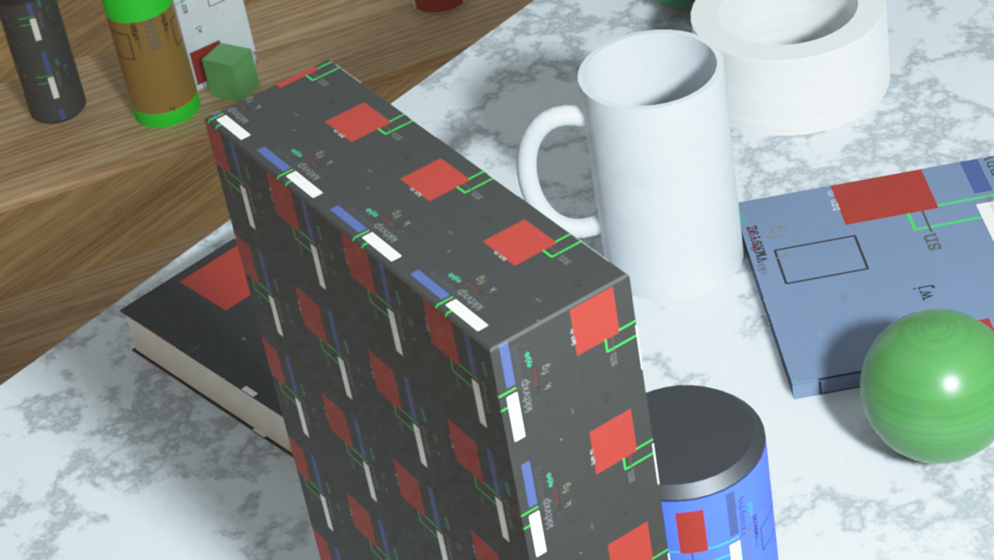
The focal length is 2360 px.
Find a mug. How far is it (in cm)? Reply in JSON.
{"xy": [652, 163], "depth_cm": 112.0}
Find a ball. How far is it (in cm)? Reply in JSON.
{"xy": [931, 386], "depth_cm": 100.6}
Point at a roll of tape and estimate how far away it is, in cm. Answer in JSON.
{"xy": [799, 72], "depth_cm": 124.5}
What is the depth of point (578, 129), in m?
1.304
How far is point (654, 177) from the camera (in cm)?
112.5
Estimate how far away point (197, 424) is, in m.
1.148
